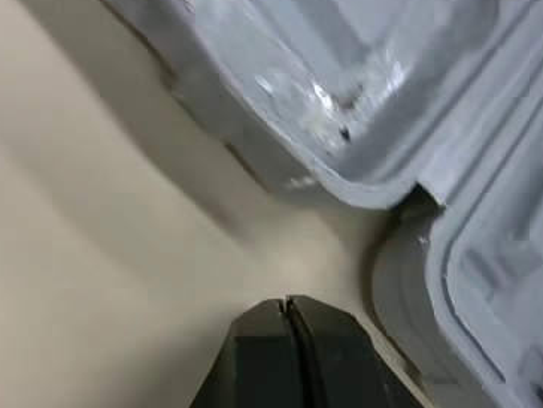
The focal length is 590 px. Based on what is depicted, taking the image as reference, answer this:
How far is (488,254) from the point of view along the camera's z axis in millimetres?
133

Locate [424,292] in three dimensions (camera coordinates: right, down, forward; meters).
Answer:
(0.027, 0.016, 0.106)

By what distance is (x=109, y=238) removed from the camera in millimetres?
100

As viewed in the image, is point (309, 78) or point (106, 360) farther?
point (309, 78)

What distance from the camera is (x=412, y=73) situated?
0.134 m

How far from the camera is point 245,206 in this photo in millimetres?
114

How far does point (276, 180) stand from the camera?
0.108 m

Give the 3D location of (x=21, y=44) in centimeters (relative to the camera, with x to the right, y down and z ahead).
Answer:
(-4.3, -2.7, 10.1)

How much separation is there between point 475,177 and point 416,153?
0.63 inches

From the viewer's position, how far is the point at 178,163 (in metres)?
0.110

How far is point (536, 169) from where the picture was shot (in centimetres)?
14.4

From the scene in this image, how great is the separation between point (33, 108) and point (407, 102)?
7.5cm

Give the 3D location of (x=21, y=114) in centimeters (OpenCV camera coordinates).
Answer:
(-4.2, -1.5, 9.8)

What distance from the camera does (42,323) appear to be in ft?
0.300

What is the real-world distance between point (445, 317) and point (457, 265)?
0.010 m

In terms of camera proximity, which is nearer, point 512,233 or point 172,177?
point 172,177

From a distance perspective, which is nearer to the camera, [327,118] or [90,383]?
[90,383]

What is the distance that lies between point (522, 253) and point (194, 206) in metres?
0.080

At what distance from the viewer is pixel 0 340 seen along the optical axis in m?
0.088

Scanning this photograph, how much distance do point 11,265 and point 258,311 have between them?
0.040 m
